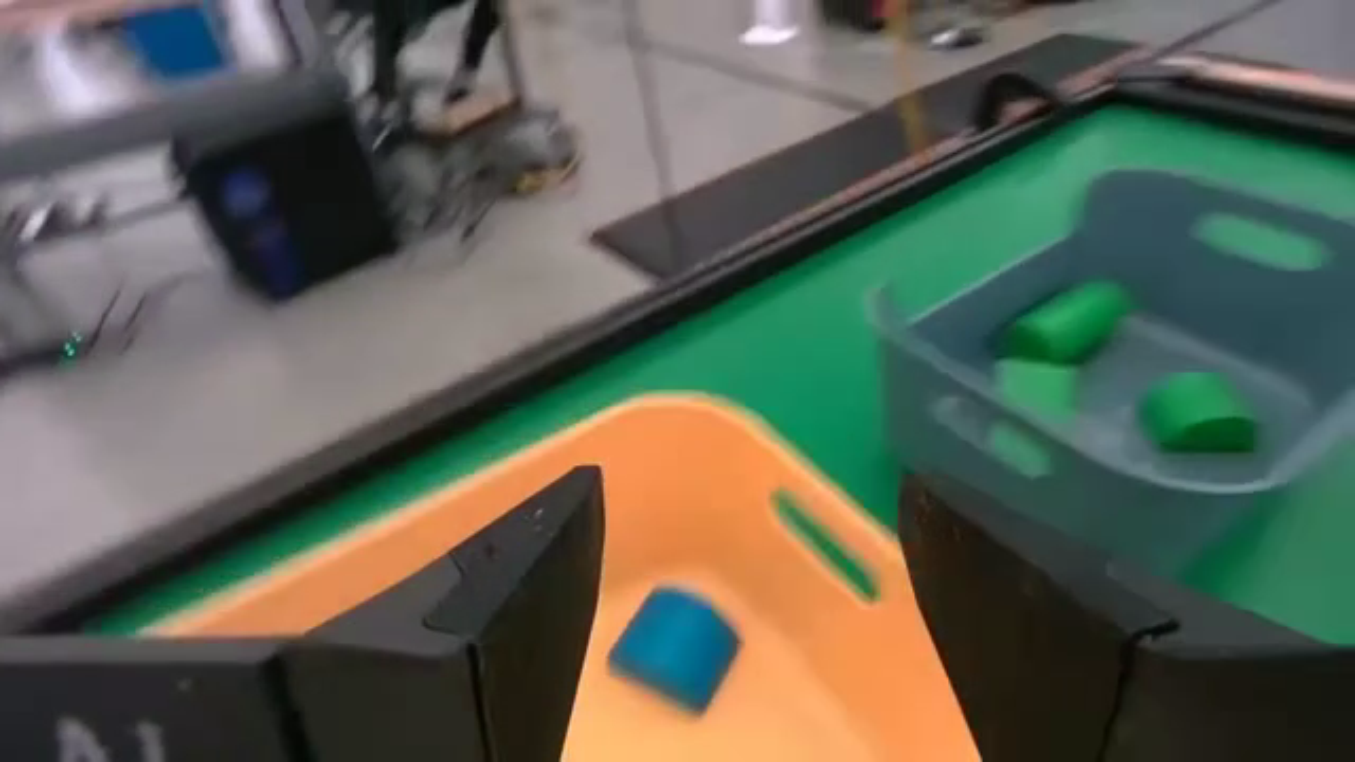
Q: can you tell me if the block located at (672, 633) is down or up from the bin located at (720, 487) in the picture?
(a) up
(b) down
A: b
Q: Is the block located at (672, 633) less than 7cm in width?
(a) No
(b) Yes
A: b
